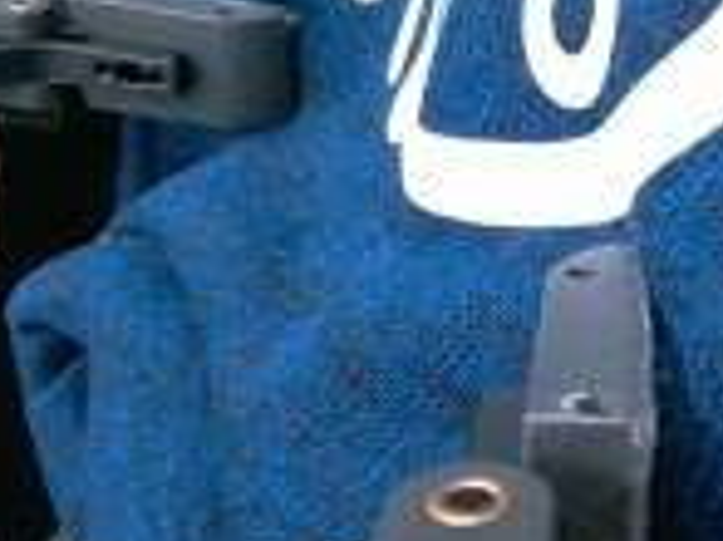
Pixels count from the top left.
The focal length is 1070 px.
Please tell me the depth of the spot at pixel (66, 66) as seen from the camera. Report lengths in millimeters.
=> 209 mm
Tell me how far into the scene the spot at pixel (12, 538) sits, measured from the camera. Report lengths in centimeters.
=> 130.7 cm
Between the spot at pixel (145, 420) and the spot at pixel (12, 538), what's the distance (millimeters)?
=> 1221 mm
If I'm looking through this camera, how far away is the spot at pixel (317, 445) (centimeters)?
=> 13.3 cm
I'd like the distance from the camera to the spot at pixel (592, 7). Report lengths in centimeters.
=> 11.5 cm
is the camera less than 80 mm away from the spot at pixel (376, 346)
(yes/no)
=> No
